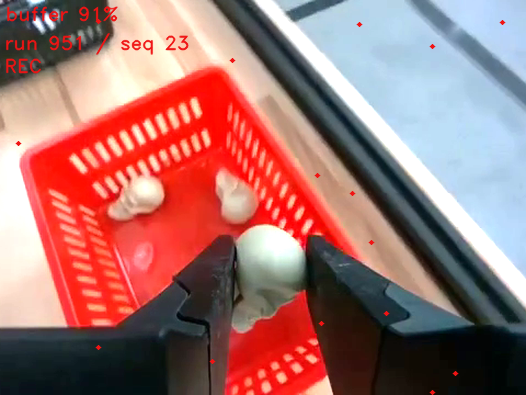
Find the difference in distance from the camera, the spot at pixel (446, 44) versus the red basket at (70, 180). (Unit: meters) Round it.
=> About 1.21 m
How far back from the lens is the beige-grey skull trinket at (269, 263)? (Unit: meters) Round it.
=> About 0.10 m
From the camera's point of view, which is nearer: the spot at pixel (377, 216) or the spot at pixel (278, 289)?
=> The spot at pixel (278, 289)
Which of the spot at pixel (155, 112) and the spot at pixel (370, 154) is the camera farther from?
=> The spot at pixel (370, 154)
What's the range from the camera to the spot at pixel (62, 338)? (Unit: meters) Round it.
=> About 0.03 m
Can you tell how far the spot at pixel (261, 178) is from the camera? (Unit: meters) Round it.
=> About 0.20 m
